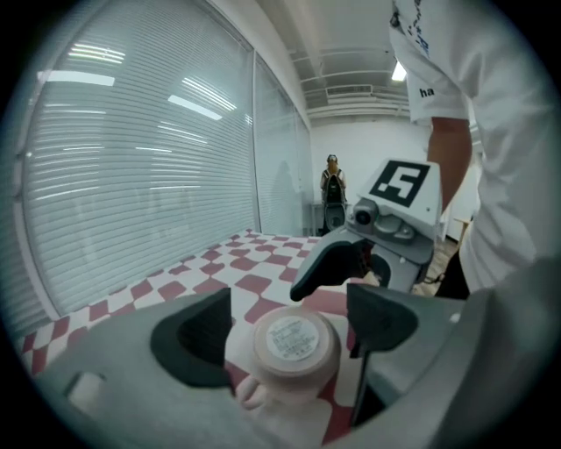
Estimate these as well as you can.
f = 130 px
**Question:** Between point (243, 218) and point (330, 198), what's closest to the camera?
**Answer:** point (243, 218)

**Question:** Between point (346, 111) and point (292, 159), what's closest to the camera?
**Answer:** point (292, 159)

**Question:** If I'm looking through this camera, how far away is point (310, 167), in metres? Digits only.
**Answer:** 2.73

